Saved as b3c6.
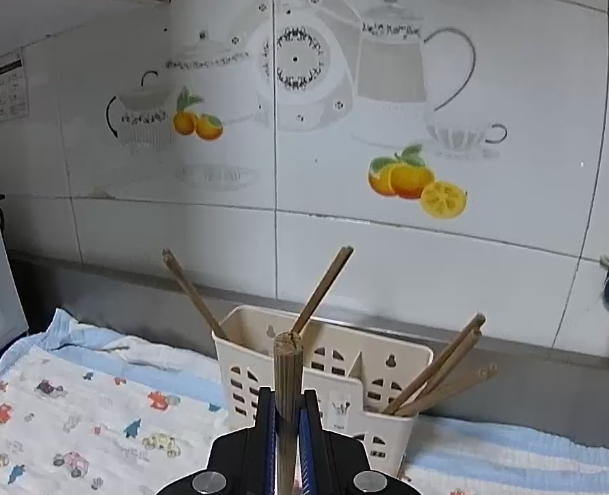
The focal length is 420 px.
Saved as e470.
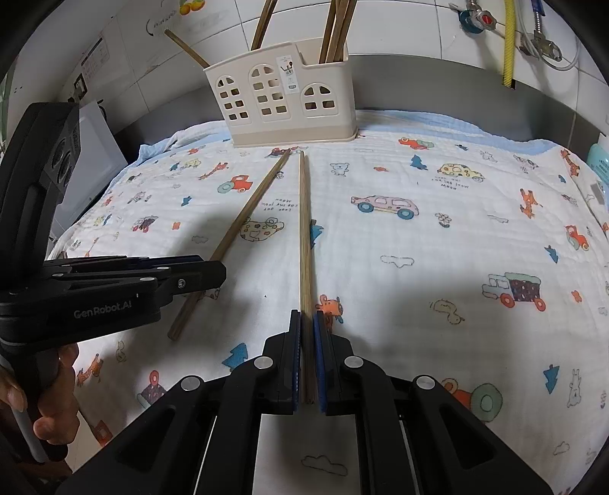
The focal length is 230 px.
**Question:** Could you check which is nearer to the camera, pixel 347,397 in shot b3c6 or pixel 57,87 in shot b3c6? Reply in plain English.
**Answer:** Pixel 347,397 in shot b3c6 is closer to the camera.

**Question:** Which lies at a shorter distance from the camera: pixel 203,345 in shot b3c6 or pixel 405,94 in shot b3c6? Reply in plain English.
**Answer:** Pixel 405,94 in shot b3c6 is in front.

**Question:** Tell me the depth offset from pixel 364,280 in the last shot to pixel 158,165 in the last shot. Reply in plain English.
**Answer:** By about 25 centimetres.

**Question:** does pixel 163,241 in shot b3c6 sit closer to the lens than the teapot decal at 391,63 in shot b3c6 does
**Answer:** No.

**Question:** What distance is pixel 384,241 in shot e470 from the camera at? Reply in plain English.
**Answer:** About 16 centimetres.

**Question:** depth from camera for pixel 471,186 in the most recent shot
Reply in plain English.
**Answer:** It's roughly 18 centimetres from the lens.

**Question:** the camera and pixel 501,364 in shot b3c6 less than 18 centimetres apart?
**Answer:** No.

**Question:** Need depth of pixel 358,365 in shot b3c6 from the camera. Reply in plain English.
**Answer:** It's 38 centimetres away.

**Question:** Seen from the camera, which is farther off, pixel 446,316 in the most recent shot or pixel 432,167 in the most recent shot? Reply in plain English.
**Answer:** Pixel 432,167 in the most recent shot.

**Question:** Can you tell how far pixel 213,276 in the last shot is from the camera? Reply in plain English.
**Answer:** It's about 15 centimetres away.

